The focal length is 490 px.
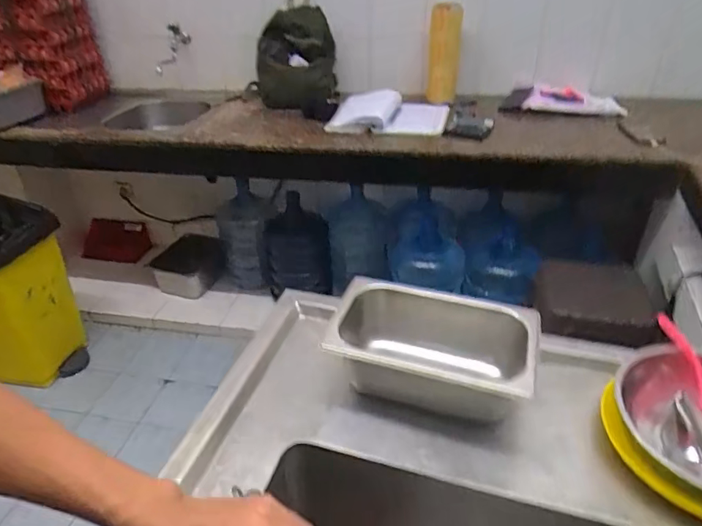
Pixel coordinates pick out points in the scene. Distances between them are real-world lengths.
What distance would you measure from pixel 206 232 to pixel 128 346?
2.005ft

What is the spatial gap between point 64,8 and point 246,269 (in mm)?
1199

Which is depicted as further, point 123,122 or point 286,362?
point 123,122

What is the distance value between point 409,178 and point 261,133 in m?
0.51

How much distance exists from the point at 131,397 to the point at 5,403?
1602 mm

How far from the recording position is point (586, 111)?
1.70m

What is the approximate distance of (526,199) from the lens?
5.440ft

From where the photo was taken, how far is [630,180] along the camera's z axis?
147.0 cm

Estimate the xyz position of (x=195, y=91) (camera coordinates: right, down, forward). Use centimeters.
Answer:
(-63.3, -70.0, 197.7)

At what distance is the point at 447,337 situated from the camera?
2.497ft

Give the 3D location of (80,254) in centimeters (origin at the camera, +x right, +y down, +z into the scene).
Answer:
(-143.6, -4.9, 258.2)

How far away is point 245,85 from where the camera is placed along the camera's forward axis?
1866mm

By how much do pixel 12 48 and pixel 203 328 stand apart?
1245 millimetres

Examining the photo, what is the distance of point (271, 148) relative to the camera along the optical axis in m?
1.50

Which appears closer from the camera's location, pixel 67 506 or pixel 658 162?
pixel 67 506

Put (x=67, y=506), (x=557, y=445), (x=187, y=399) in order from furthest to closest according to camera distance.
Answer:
(x=187, y=399)
(x=557, y=445)
(x=67, y=506)

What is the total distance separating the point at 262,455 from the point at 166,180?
1.88m

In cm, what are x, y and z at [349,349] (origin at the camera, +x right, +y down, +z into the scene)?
(-0.2, 10.8, 61.4)

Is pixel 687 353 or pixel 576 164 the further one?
pixel 576 164

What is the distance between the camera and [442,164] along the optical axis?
5.040ft

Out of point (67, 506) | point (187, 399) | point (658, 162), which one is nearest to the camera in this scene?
point (67, 506)

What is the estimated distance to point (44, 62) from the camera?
171.7cm

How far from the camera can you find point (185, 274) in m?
2.08
